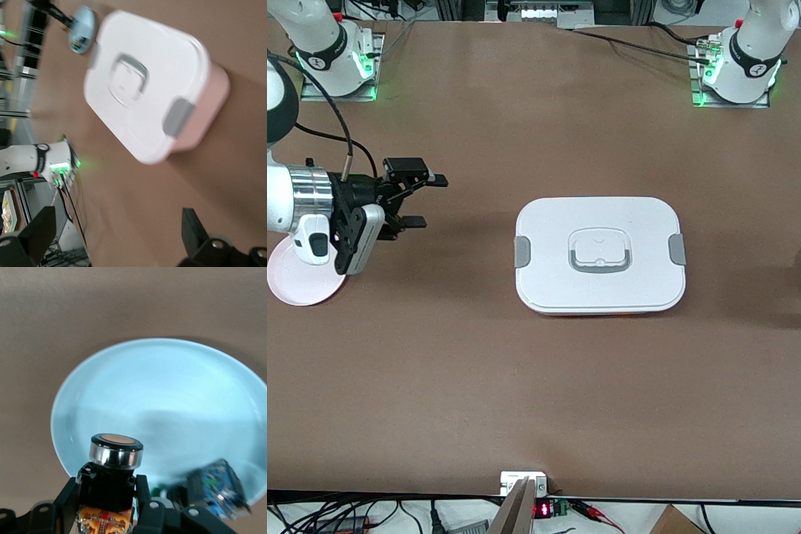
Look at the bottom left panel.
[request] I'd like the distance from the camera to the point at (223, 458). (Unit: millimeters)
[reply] It's 197 millimeters away.
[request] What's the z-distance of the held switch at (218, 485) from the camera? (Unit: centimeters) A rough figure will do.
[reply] It's roughly 18 centimeters from the lens.
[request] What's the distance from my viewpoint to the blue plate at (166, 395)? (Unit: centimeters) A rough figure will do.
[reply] About 18 centimeters from the camera.
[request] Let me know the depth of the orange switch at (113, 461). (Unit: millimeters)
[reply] Maybe 142 millimeters.
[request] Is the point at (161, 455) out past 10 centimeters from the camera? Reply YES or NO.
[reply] YES.
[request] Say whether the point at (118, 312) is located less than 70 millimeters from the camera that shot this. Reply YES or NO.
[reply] NO.
